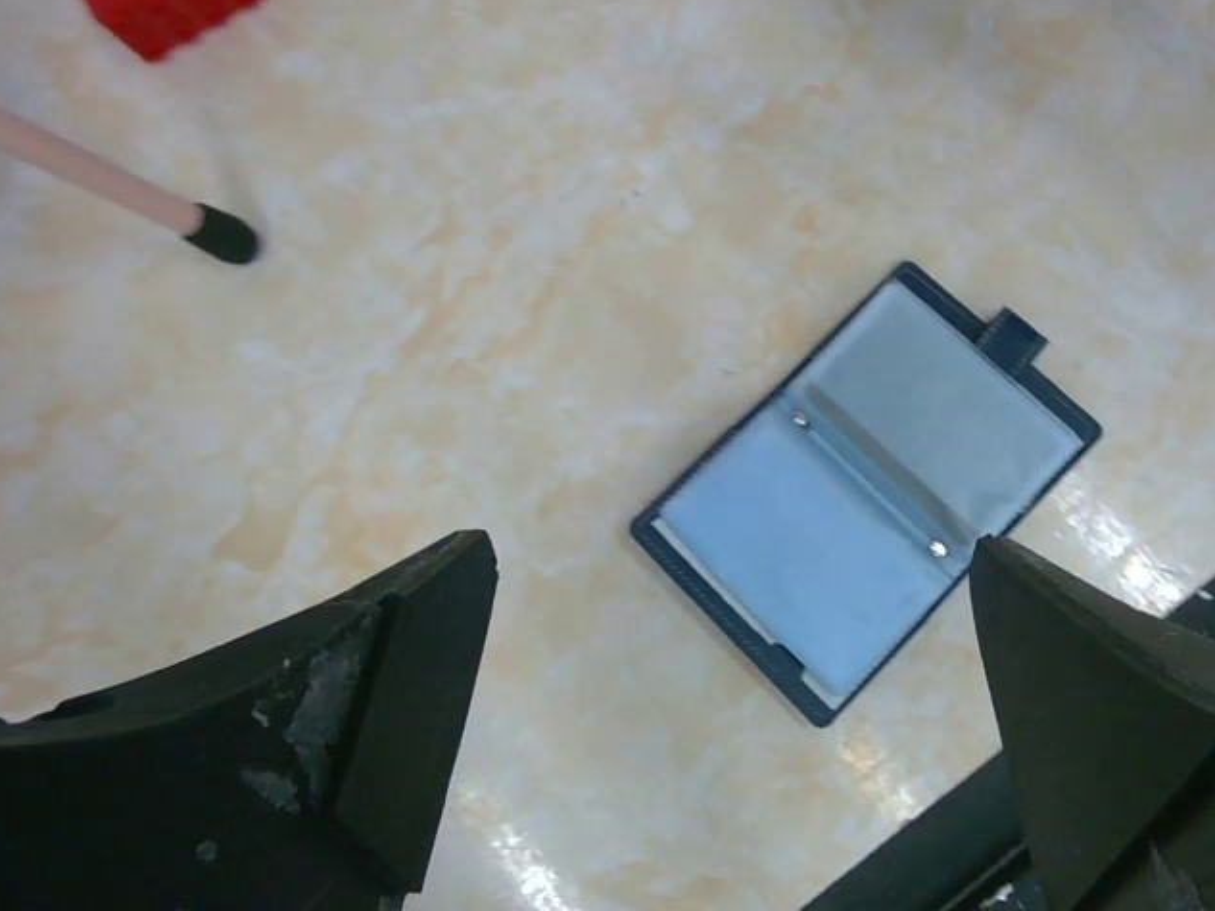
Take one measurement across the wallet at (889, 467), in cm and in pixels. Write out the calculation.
Real size ≈ 16.3 cm
Endpoints: (723, 629), (1034, 328)
Size in pixels = √((1034 − 723)² + (629 − 328)²) = 433 px
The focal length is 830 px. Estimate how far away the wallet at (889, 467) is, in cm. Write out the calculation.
Depth = focal length × real size / size in pixels = 830 × 16.3 / 433 = 31.2 cm
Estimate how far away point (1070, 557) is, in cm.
31.5
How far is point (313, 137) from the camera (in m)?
0.367
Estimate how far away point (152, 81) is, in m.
0.377
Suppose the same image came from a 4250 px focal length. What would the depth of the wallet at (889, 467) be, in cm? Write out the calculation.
Depth = focal length × real size / size in pixels = 4250 × 16.3 / 433 = 160.0 cm
